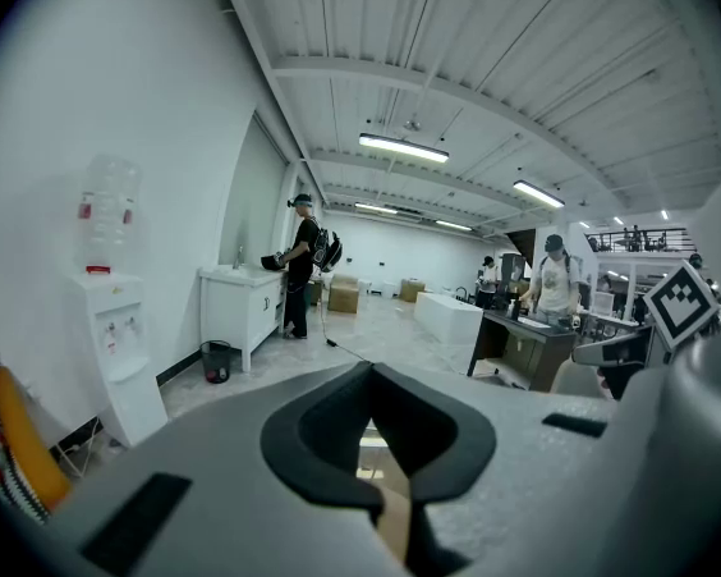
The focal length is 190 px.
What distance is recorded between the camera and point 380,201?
14.627 feet

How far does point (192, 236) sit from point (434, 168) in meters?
3.67

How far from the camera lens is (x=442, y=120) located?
1745mm

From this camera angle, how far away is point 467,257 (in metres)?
4.84

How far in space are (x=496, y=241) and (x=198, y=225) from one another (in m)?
6.27

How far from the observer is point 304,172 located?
3425 mm

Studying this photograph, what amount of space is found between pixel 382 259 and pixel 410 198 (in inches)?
66.99

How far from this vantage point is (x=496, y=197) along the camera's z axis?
3248mm

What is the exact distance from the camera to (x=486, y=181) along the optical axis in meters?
2.94

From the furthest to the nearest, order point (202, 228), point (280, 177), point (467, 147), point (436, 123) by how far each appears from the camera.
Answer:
point (280, 177), point (467, 147), point (436, 123), point (202, 228)

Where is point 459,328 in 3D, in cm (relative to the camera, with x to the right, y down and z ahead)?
(153.8, 64.2, 281.8)

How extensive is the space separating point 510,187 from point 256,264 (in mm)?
4781

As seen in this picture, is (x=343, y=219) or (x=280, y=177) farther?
(x=343, y=219)

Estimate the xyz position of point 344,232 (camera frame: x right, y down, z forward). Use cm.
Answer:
(-42.3, -145.8, 489.1)

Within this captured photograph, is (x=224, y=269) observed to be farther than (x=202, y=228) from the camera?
Yes

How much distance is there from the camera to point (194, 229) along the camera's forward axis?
121.5 cm

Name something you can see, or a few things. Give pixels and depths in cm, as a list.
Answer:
- person (302,265): 217.0 cm

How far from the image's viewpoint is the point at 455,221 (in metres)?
4.55
